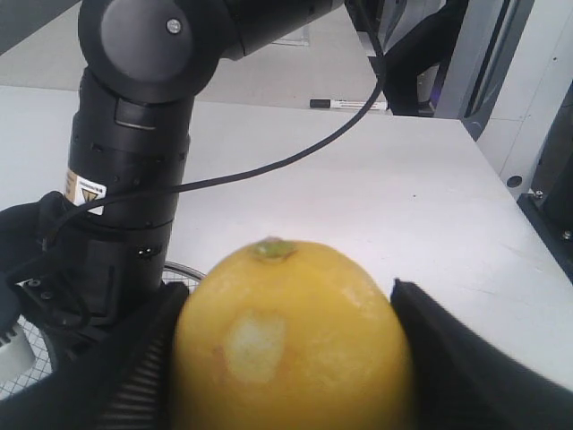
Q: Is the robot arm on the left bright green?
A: No, the robot arm on the left is black.
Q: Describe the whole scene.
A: A rounded yellow-orange object, which looks like a fruit, is very close to the camera between dark gripper fingers. Behind it is a pale tabletop with a black robot arm and a loose black cable on the left. A thin black and white pen-like item lies near the far edge of the table.
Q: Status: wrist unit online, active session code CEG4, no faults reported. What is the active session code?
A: The active session code is CEG4.
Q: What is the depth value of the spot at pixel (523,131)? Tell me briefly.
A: 119.0 centimetres from the camera.
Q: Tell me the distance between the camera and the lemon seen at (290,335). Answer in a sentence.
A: The lemon seen at (290,335) sits about 8.1 centimetres away.
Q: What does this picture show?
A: It shows a blurry yellow-orange, fruit-like object held close to the camera by a dark gripper, with a black robot arm and a pale table behind it.
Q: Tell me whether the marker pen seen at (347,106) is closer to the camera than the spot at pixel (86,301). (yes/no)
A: no
